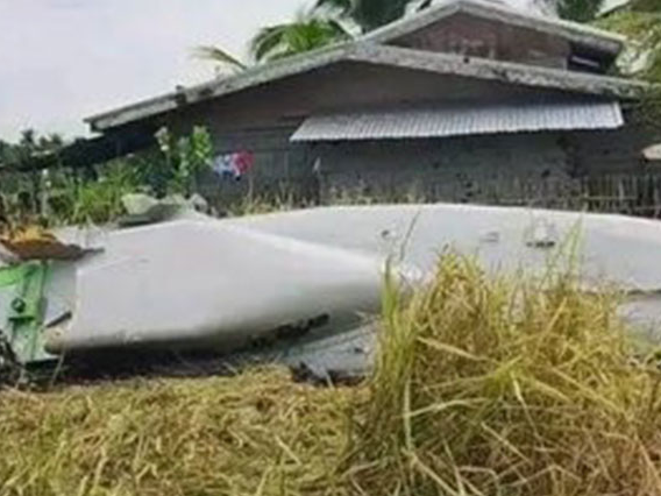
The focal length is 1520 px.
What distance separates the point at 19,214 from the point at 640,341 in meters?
8.90

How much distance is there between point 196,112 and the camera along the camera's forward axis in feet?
58.1

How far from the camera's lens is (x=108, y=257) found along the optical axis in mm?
7523

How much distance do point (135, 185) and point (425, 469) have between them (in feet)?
40.1

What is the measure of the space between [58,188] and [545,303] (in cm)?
1265

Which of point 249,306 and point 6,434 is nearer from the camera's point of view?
point 6,434

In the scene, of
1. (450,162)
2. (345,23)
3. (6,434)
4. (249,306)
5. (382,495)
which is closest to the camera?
(382,495)

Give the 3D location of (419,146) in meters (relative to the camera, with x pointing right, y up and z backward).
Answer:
(0.98, 1.12, -16.87)

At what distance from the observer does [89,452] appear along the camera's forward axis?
464 centimetres

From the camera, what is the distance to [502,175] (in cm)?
1662

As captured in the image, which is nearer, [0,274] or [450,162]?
[0,274]

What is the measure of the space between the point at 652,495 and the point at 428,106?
511 inches

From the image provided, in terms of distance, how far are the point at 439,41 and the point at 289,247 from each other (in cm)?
1278

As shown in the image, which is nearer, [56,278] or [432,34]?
[56,278]

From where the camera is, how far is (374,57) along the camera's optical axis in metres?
16.5

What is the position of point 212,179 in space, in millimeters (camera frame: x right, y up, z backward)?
(-1343, 774, -17298)

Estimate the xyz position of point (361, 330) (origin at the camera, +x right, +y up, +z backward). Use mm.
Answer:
(140, -375, -6980)

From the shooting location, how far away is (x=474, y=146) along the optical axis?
16688 millimetres

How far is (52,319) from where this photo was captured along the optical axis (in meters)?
7.52

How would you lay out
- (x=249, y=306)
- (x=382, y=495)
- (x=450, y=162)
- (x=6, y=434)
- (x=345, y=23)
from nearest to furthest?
1. (x=382, y=495)
2. (x=6, y=434)
3. (x=249, y=306)
4. (x=450, y=162)
5. (x=345, y=23)

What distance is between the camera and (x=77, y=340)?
23.8 ft

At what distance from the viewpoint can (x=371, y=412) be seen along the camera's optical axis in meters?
4.53

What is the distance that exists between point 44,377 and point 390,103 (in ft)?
33.8
